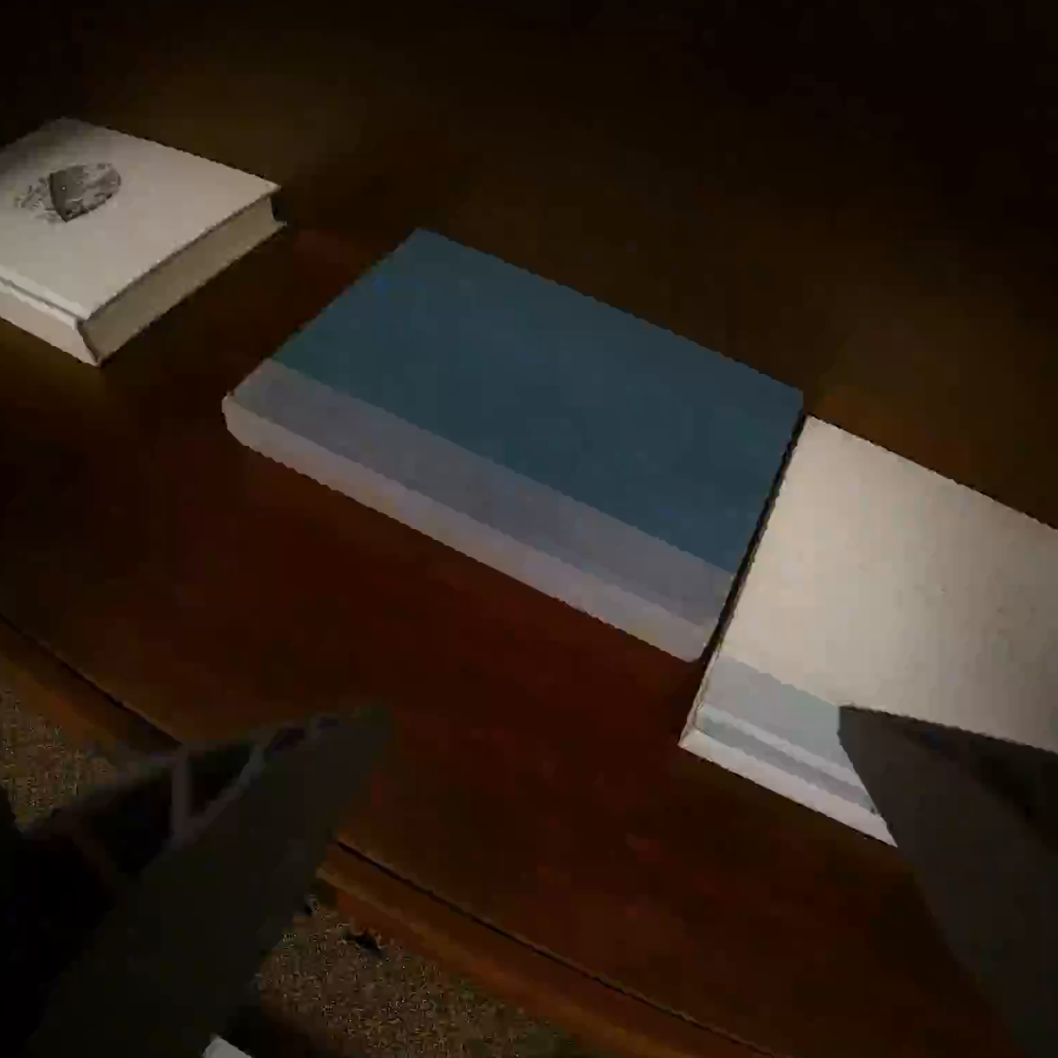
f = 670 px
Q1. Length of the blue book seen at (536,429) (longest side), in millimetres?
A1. 239 millimetres

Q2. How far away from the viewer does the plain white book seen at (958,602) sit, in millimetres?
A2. 309 millimetres

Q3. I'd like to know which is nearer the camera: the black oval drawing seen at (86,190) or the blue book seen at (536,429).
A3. The blue book

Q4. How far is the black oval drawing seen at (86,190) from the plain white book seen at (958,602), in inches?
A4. 21.9 inches

